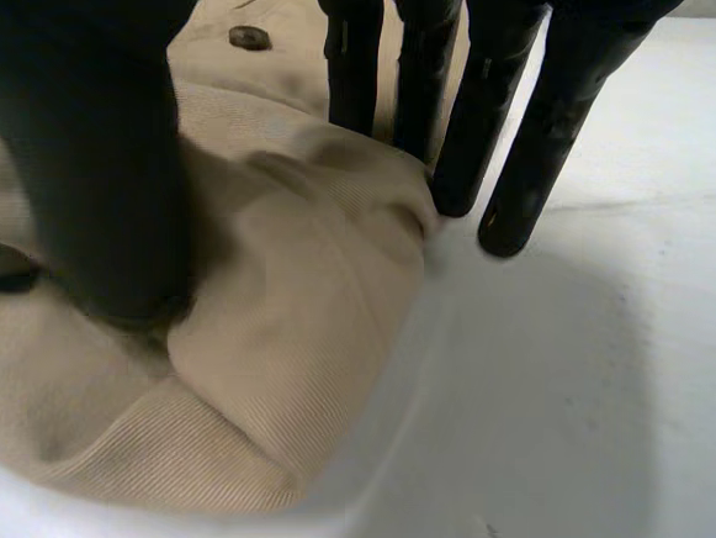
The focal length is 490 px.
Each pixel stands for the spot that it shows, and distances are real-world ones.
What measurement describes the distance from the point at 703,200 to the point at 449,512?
6.66 inches

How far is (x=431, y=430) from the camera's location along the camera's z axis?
4.46 inches

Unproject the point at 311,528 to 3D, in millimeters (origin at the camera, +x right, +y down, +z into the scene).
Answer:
(-9, 52, 97)

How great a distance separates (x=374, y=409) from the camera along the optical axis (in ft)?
0.39

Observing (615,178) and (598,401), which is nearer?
(598,401)

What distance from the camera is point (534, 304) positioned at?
0.480 feet

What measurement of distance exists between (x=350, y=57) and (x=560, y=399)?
0.11 meters

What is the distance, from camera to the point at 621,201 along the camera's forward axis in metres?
0.19

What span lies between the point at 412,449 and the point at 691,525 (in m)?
0.06

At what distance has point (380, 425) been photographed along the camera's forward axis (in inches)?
4.51

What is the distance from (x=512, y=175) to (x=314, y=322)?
0.195ft

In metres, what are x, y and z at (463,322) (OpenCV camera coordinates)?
(0.030, 0.015, 0.141)

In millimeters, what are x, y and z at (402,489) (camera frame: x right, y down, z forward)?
(9, 47, 103)

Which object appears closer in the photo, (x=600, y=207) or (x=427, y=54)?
(x=427, y=54)

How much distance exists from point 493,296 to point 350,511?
7.8 centimetres

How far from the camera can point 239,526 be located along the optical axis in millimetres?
97

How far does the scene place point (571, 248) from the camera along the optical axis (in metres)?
0.17

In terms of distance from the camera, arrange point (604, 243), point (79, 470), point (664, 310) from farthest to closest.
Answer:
1. point (604, 243)
2. point (664, 310)
3. point (79, 470)

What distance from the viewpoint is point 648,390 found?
121 mm

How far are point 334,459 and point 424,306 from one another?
5.6 cm

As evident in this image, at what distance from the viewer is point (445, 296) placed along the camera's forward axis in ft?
0.49

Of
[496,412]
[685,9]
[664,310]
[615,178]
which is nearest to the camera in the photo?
[496,412]

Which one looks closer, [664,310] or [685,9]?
[664,310]
